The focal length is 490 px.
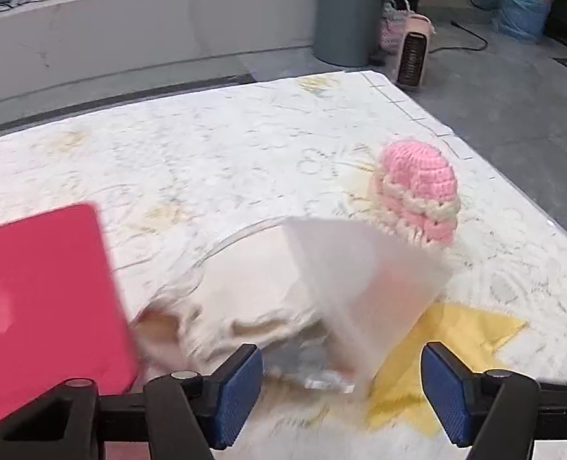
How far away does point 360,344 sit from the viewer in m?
0.25

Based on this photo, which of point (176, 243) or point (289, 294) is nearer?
point (289, 294)

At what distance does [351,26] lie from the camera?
5.226ft

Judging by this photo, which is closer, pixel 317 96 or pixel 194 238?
pixel 194 238

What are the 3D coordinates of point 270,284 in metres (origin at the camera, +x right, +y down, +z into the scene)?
(-0.008, 0.033, 0.292)

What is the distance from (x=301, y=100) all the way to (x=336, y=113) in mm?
51

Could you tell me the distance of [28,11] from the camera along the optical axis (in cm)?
133.1

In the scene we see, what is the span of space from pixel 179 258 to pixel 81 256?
0.552ft

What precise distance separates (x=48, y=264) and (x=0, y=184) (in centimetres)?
31.4

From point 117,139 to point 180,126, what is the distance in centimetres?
7.3

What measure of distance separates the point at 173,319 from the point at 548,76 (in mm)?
2095

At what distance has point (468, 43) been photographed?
2.02 meters

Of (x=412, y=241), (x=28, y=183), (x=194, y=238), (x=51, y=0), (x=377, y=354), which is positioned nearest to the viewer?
(x=377, y=354)

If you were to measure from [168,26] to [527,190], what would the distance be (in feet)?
4.19

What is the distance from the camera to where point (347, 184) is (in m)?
0.46

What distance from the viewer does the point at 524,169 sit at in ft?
4.07

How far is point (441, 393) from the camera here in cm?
11.2

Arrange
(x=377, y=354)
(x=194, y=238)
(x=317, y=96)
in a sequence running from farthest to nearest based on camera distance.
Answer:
(x=317, y=96), (x=194, y=238), (x=377, y=354)

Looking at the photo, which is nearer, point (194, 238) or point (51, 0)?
point (194, 238)

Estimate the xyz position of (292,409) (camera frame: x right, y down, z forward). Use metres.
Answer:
(0.004, 0.110, 0.283)

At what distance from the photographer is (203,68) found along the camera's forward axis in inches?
64.38

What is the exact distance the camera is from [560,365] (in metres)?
0.30

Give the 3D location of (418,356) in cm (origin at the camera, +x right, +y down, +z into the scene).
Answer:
(8.9, 8.4, 30.7)
